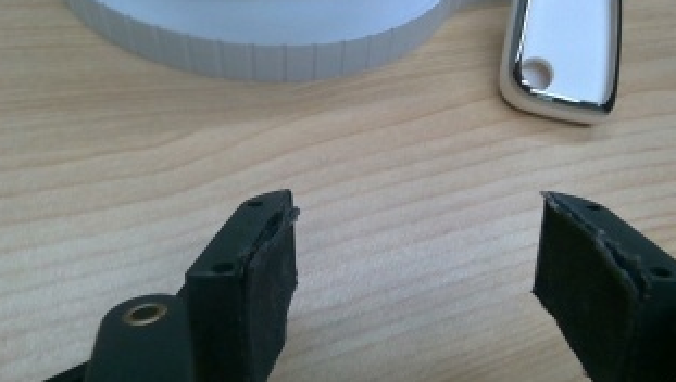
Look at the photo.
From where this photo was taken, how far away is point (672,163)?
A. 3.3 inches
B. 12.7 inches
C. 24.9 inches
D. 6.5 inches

D. 6.5 inches

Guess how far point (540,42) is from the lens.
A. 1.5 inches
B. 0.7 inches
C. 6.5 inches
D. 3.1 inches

C. 6.5 inches

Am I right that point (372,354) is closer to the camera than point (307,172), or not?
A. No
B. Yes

B. Yes

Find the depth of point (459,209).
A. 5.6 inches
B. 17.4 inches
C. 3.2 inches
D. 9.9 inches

A. 5.6 inches

